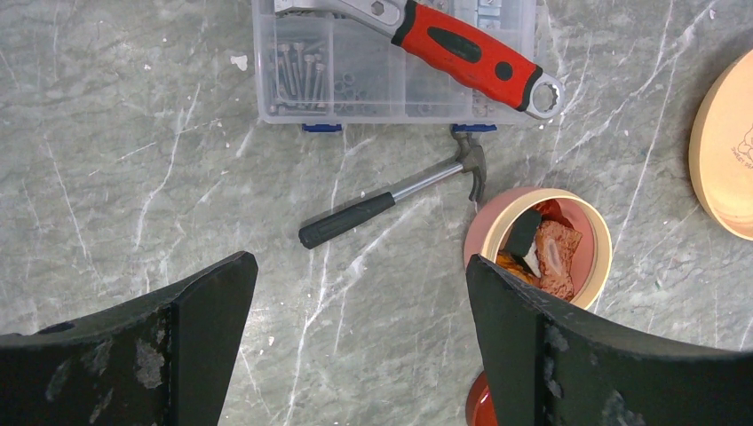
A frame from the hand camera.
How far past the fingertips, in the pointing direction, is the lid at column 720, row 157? 21.3 cm
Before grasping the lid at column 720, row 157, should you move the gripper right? yes
